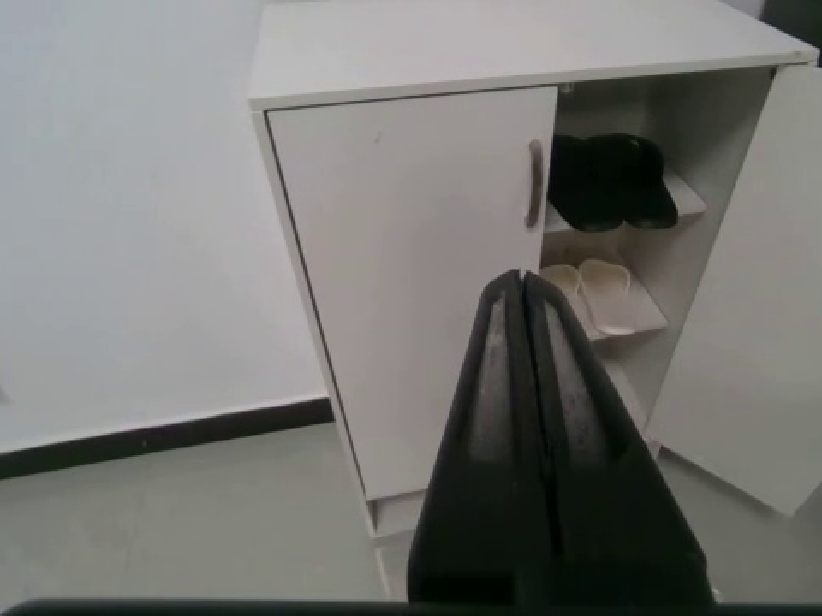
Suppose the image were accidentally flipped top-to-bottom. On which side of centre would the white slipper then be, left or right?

Right

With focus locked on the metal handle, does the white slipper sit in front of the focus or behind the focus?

Behind the focus

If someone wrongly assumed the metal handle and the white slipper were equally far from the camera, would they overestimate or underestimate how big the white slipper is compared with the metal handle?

Underestimate

